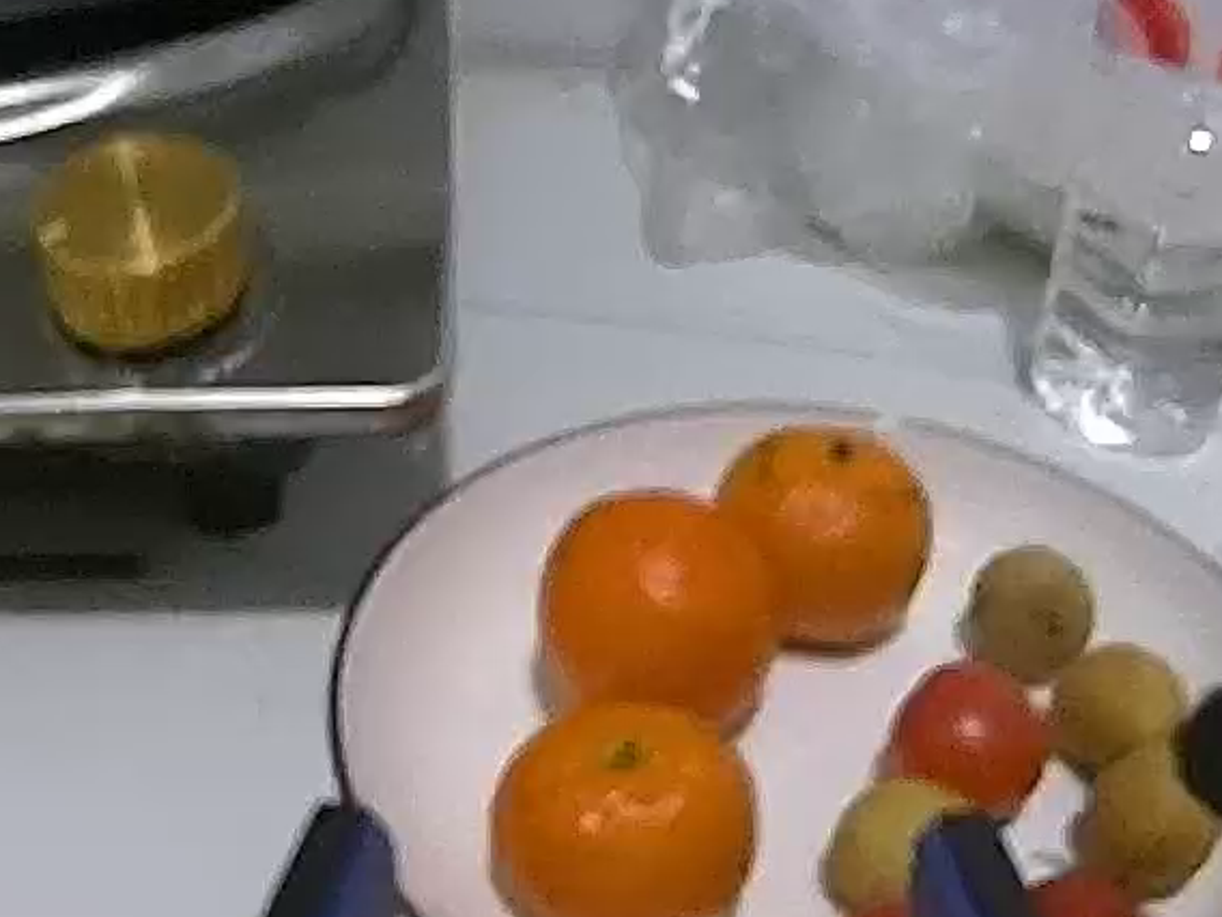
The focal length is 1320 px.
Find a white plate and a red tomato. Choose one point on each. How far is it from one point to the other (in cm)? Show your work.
White plate: at (429, 702), depth ~ 22.2 cm
Red tomato: at (967, 732), depth ~ 21.4 cm
Gap in the image plane ~ 9.1 cm
Depth gap = 22.2 - 21.4 = 0.8 cm
Distance = sqrt(gap in the image plane**2 + depth gap**2) = sqrt(9.1**2 + 0.8**2) = 9.1 cm
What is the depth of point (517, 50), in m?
0.62
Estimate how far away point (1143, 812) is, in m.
0.21
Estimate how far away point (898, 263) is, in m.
0.45
